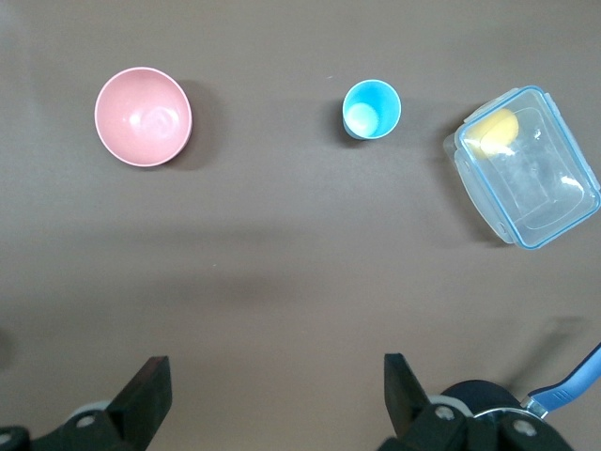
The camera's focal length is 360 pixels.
the pink bowl at [144, 116] width across - 0.14m.
depth of the lone cup at [372, 108] - 0.55m.
the pink bowl at [144, 116] distance from the box at [526, 168] - 0.56m.
camera range to the pink bowl at [144, 116] - 0.55m.
